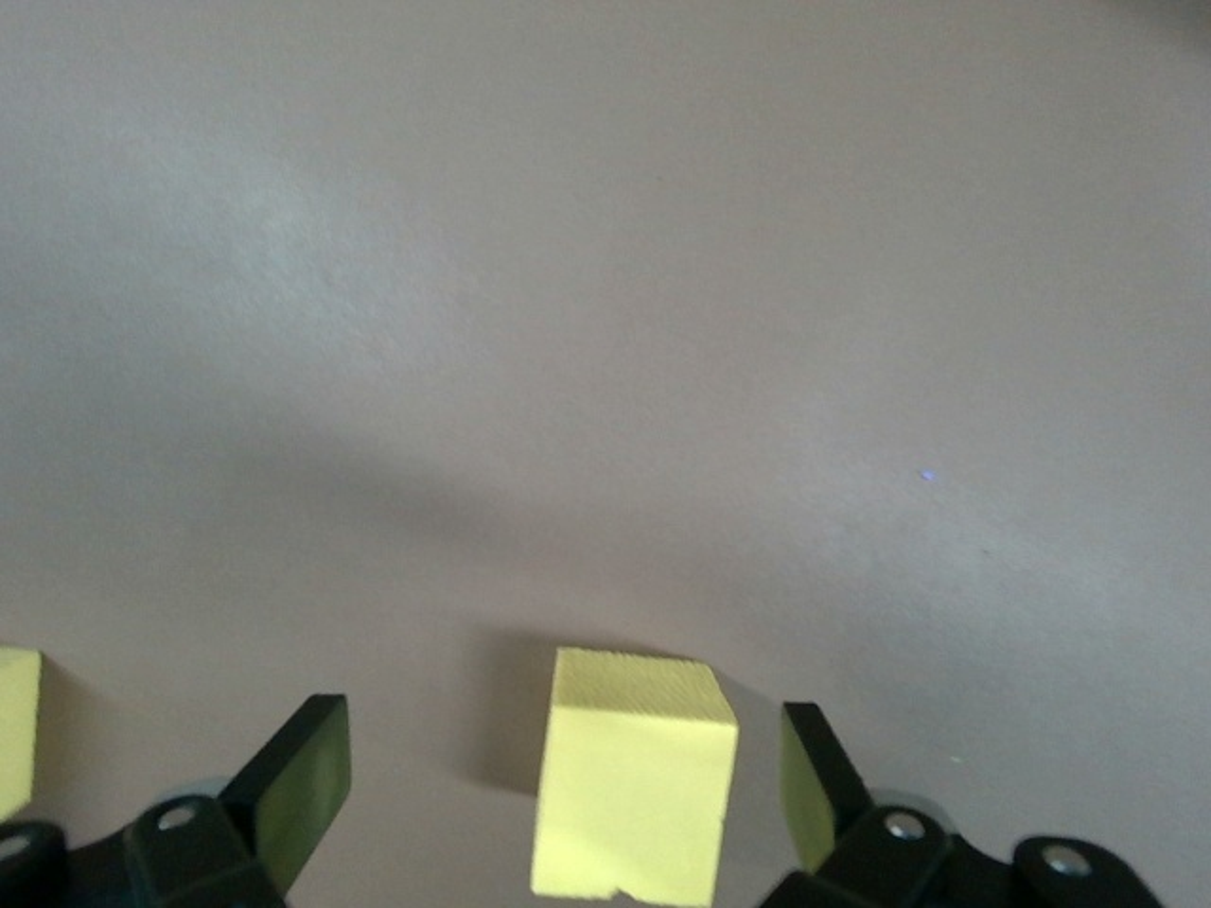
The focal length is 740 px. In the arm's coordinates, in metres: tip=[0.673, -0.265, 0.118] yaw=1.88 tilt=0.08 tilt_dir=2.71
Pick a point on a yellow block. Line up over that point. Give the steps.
Yellow block: pixel (19, 663)
Where the gripper would land: (569, 611)
Offset right in the picture ≈ -0.204 m
Offset up in the picture ≈ -0.012 m
Picture right, in the arm's axes = (cos(yaw), sin(yaw)) = (cos(1.88), sin(1.88)) = (-0.304, 0.953)
Picture up, in the arm's axes = (-sin(yaw), cos(yaw)) = (-0.953, -0.304)
Move = offset right × picture right + offset up × picture up = -0.204 × (-0.304, 0.953) + (-0.012) × (-0.953, -0.304) = (0.073, -0.191) m
Target = tip + move = (0.673, -0.265) + (0.073, -0.191) = (0.746, -0.456) m
Distance to move = √(0.073² + (-0.191)²) = 0.204 m
Lined up already (within 0.02 m)? 0.204 ≥ 0.02, so no
